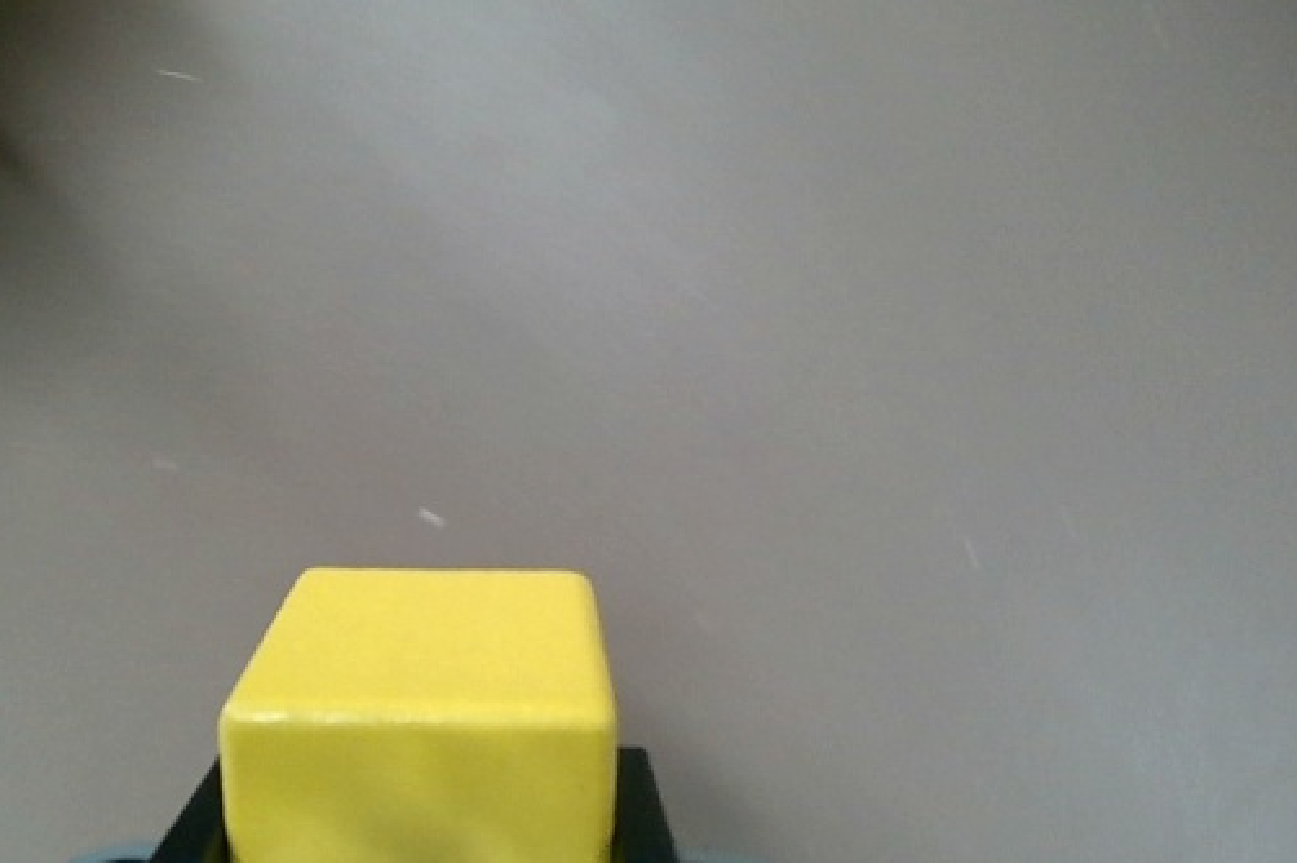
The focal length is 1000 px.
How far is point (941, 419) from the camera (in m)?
0.35
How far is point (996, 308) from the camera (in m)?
0.35
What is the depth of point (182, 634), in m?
0.38
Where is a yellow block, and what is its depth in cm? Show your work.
Pixel: (417, 719)
Edges: (225, 801), (612, 806)
Size in pixels = sqrt((612 - 225)^2 + (806 - 801)^2) = 387 px
Physical size ≈ 5.0 cm
Depth = focal length * physical size / size in pixels = 1000 * 5.0 / 387 = 12.9 cm
